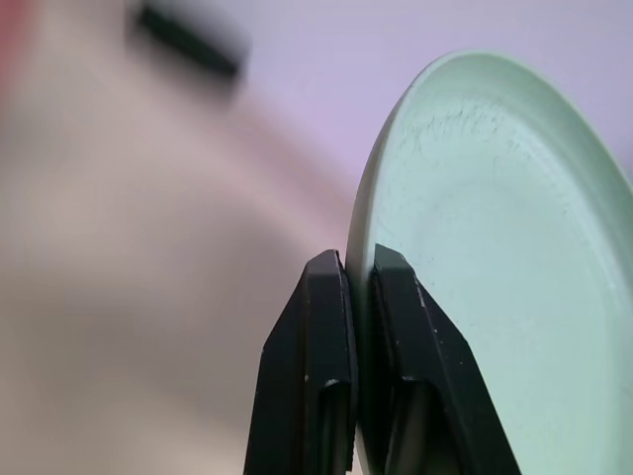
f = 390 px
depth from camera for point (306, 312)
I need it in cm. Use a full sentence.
The distance between the camera and point (306, 312) comes out to 6.9 cm.
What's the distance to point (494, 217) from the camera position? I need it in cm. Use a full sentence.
In camera coordinates, point (494, 217) has a depth of 15.8 cm.
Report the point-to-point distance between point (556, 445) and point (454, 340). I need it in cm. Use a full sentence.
The real-world distance between point (556, 445) and point (454, 340) is approximately 11.2 cm.
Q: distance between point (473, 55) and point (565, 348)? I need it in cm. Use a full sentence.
From point (473, 55) to point (565, 348) it is 12.5 cm.
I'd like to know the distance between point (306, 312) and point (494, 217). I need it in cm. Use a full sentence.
The straight-line distance between point (306, 312) and point (494, 217) is 11.8 cm.
